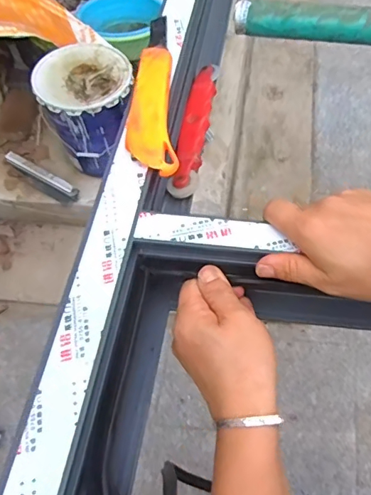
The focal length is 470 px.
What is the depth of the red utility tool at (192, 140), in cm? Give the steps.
Opposite edges: (209, 66), (179, 198)
Physical size across the view ≈ 14.7 cm
Size in pixels = √((209 − 179)² + (198 − 66)²) = 135 px
Distance from the camera = focal length × physical size / size in pixels = 470 × 14.7 / 135 = 51.2 cm
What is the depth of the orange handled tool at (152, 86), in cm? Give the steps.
Opposite edges: (155, 19), (164, 177)
Physical size across the view ≈ 14.4 cm
Size in pixels = √((164 − 155)² + (177 − 19)²) = 158 px
Distance from the camera = focal length × physical size / size in pixels = 470 × 14.4 / 158 = 42.8 cm
